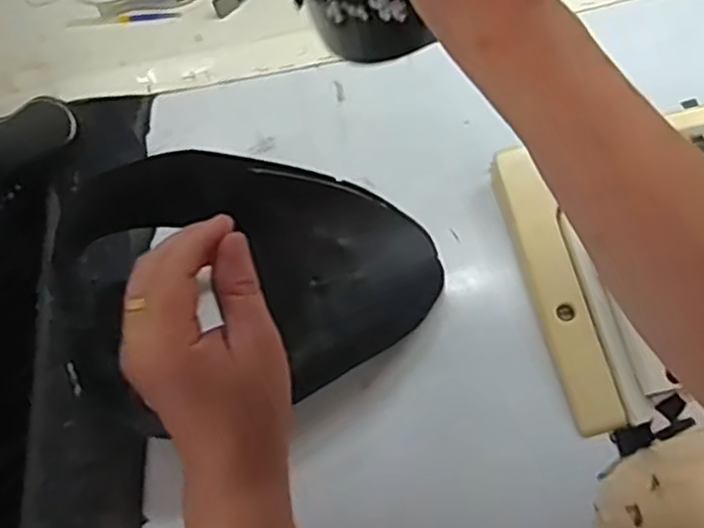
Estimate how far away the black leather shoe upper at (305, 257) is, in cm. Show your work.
Opposite edges: (54, 286), (444, 286)
Physical size across the line of sight ≈ 24.4 cm
Apparent size = 444 - 54 = 390 px
Focal length ≈ 740 px
Distance from the camera = focal length × physical size / apparent size = 740 × 24.4 / 390 = 46.3 cm
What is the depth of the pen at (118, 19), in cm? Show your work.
Opposite edges: (69, 22), (181, 14)
Physical size across the line of sight ≈ 12.0 cm
Apparent size = √((181 - 69)² + (22 - 14)²) = 112 px
Distance from the camera = focal length × physical size / apparent size = 740 × 12.0 / 112 = 79.3 cm
